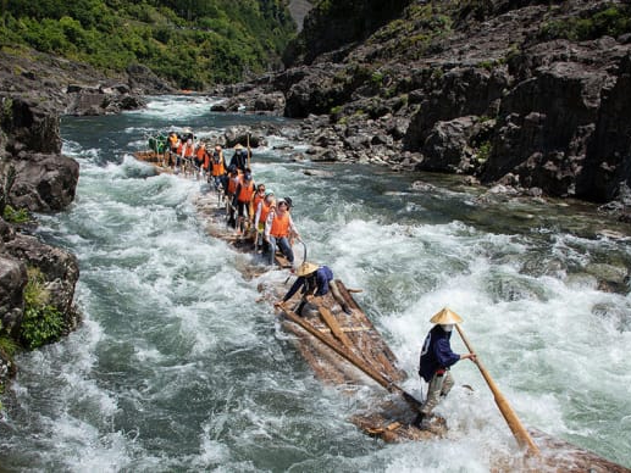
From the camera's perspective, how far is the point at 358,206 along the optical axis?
22115 millimetres

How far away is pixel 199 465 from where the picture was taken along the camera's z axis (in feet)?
26.6

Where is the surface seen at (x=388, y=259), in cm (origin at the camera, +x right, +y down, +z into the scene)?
(224, 69, 1678)

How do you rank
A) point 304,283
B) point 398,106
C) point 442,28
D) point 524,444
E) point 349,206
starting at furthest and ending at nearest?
point 442,28
point 398,106
point 349,206
point 304,283
point 524,444

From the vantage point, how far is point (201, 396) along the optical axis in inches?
385

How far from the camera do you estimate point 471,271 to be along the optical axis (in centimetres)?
1575

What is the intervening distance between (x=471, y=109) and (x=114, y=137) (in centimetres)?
2414

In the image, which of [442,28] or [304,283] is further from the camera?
[442,28]

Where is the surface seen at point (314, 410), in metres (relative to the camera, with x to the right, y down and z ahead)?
(-0.02, 2.97, 9.40)

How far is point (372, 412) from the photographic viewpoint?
9219 mm

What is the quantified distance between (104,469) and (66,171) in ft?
50.0

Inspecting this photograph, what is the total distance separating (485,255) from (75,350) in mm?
11763

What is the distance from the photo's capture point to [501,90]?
30222 mm

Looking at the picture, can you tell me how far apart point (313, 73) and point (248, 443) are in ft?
216

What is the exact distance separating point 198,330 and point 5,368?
3.82 metres

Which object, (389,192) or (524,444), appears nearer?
(524,444)

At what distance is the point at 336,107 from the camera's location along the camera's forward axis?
51.5m

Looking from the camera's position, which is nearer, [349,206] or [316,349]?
[316,349]

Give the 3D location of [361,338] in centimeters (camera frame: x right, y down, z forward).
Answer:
(97, 213, 1151)

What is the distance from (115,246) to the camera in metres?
16.7

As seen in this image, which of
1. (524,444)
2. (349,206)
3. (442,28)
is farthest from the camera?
(442,28)

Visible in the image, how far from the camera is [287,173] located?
28716 mm

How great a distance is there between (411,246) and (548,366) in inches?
288
